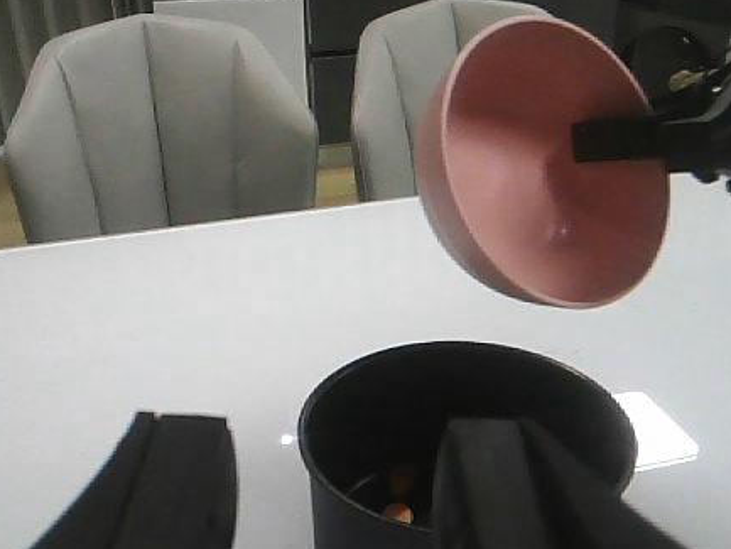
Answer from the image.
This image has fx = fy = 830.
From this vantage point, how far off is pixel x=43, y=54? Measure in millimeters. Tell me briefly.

Depth: 1300 mm.

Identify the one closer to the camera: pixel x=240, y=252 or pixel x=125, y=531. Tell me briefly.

Pixel x=125, y=531 sits closer.

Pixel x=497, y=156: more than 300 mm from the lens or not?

Yes

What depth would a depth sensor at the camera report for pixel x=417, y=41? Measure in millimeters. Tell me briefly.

1397 mm from the camera.

